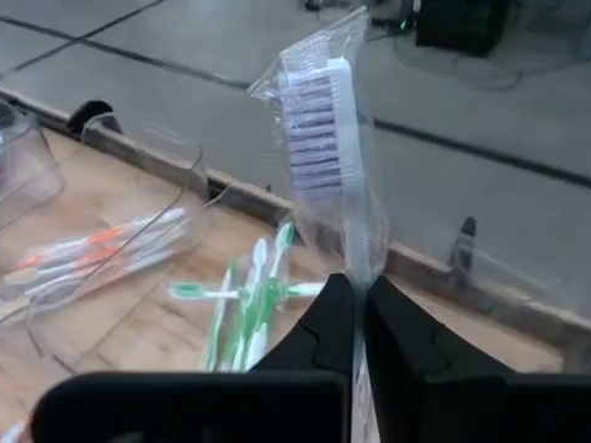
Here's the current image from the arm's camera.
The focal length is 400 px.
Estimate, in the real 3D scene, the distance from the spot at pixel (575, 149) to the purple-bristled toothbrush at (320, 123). roughly 7.2 feet
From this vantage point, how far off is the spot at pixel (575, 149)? roughly 6.0 feet
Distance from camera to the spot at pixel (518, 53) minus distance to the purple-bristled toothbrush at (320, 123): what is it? roughly 7.8 feet
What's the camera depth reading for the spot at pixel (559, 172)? roughly 5.7 feet
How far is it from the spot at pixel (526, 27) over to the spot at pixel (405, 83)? roughly 3.8 feet
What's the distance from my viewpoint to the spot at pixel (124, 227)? roughly 1.6 feet
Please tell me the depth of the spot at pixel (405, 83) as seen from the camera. roughly 7.7 feet
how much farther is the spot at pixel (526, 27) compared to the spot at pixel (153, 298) roughly 7.4 feet
